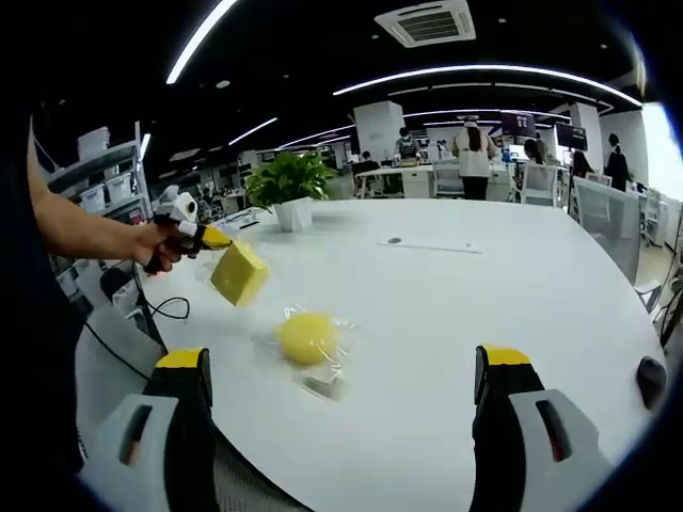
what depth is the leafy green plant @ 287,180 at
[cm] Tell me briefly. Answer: 78.5 centimeters or so.
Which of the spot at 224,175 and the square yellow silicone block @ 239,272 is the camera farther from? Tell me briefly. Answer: I'd go with the spot at 224,175.
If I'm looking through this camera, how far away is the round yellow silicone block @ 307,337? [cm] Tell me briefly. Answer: Around 27.5 centimeters.
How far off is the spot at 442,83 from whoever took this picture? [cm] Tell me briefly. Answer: Depth: 347.5 centimeters.
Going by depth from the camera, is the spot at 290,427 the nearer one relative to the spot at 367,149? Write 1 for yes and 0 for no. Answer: 1
